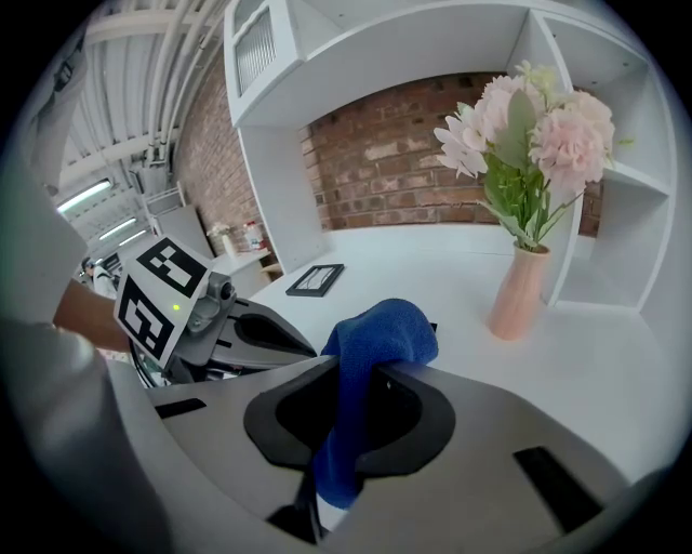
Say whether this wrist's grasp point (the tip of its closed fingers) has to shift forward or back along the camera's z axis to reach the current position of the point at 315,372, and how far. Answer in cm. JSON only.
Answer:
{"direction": "back", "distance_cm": 3.0}

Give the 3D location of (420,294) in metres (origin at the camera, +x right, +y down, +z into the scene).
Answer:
(0.131, 0.040, 0.308)

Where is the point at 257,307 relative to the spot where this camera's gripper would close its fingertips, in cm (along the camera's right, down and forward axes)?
(-10.7, -1.4, 6.9)

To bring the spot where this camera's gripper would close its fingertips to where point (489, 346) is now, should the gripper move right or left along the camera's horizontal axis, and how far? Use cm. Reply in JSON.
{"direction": "right", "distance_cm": 19.0}

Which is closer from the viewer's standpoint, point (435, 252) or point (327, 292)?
point (327, 292)

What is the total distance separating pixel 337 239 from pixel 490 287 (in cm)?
53.2

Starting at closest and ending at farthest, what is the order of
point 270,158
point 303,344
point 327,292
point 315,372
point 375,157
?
point 315,372 < point 303,344 < point 327,292 < point 270,158 < point 375,157

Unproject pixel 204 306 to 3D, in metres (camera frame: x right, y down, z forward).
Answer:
(-0.139, 0.030, 0.120)

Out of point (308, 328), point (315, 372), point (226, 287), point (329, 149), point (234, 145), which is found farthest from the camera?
point (234, 145)

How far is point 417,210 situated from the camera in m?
0.512

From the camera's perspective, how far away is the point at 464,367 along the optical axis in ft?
0.533

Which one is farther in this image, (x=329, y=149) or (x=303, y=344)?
(x=329, y=149)

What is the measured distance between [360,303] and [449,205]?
1.380ft

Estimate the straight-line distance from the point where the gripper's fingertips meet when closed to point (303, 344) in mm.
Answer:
80

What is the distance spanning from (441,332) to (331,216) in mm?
634

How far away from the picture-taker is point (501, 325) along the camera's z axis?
0.171 m

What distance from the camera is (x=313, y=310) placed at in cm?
33.5

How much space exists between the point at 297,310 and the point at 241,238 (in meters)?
1.282

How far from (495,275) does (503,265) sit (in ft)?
0.206

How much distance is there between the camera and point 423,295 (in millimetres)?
302

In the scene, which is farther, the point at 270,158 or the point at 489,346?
the point at 270,158

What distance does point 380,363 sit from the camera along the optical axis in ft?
0.288

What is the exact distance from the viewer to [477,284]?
0.293m

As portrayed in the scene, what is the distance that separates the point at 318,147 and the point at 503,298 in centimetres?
74.5

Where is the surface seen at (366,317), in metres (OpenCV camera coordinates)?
(0.008, 0.029, 0.107)

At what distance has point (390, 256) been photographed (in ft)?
1.637

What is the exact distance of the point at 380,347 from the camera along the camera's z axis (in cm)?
9.0
